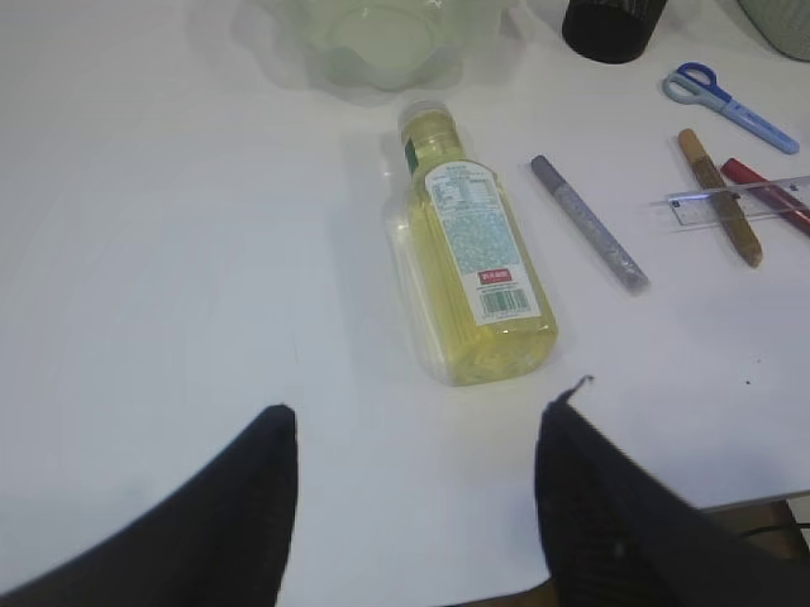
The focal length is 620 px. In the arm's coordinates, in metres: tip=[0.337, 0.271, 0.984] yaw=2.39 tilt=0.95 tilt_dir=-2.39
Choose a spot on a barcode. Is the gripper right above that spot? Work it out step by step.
Barcode: at (505, 302)
Spot straight below the gripper: (364, 596)
Offset right in the picture ≈ 0.068 m
Offset up in the picture ≈ 0.137 m
Picture right, in the arm's axes = (cos(yaw), sin(yaw)) = (cos(2.39), sin(2.39)) = (-0.731, 0.683)
Picture up, in the arm's axes = (-sin(yaw), cos(yaw)) = (-0.683, -0.731)
Move = offset right × picture right + offset up × picture up = 0.068 × (-0.731, 0.683) + 0.137 × (-0.683, -0.731) = (-0.143, -0.054) m
New position = tip + move = (0.337, 0.271) + (-0.143, -0.054) = (0.194, 0.217) m
Length of the move = √((-0.143)² + (-0.054)²) = 0.153 m
Lined up (within 0.02 m)? 0.153 ≥ 0.02, so no
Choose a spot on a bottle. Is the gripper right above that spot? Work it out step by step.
Bottle: at (471, 259)
Spot straight below the gripper: (364, 596)
Offset right in the picture ≈ 0.051 m
Offset up in the picture ≈ 0.165 m
Picture right, in the arm's axes = (cos(yaw), sin(yaw)) = (cos(2.39), sin(2.39)) = (-0.731, 0.683)
Picture up, in the arm's axes = (-sin(yaw), cos(yaw)) = (-0.683, -0.731)
Move = offset right × picture right + offset up × picture up = 0.051 × (-0.731, 0.683) + 0.165 × (-0.683, -0.731) = (-0.150, -0.086) m
New position = tip + move = (0.337, 0.271) + (-0.150, -0.086) = (0.187, 0.185) m
Length of the move = √((-0.150)² + (-0.086)²) = 0.173 m
Lined up (within 0.02 m)? 0.173 ≥ 0.02, so no
